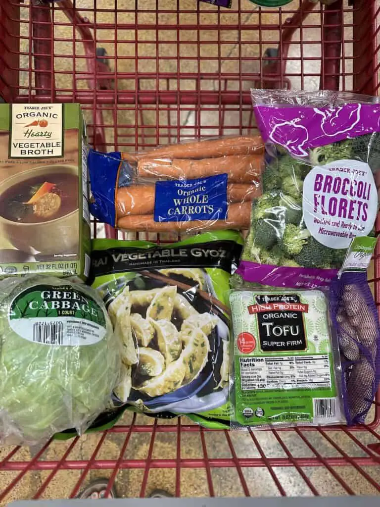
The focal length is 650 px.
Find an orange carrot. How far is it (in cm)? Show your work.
Position in the image: (147, 198)
Edges: (116, 202), (260, 191)
Size in pixels = √((260 - 116)² + (202 - 191)²) = 144 px
Real size ≈ 16.1 cm
Depth = focal length × real size / size in pixels = 650 × 16.1 / 144 = 72.7 cm
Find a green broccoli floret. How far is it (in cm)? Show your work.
Position in the image: (331, 152)
Edges: (310, 159), (352, 146)
Size in pixels = √((352 - 310)² + (159 - 146)²) = 44 px
Real size ≈ 4.5 cm
Depth = focal length × real size / size in pixels = 650 × 4.5 / 44 = 66.5 cm
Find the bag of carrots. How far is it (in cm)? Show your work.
Position in the image: (177, 185)
Edges: (92, 194), (260, 177)
Size in pixels = √((260 - 92)² + (194 - 177)²) = 169 px
Real size ≈ 18.9 cm
Depth = focal length × real size / size in pixels = 650 × 18.9 / 169 = 72.7 cm
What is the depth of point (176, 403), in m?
0.70
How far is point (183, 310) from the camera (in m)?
0.71
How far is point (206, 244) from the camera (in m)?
0.73
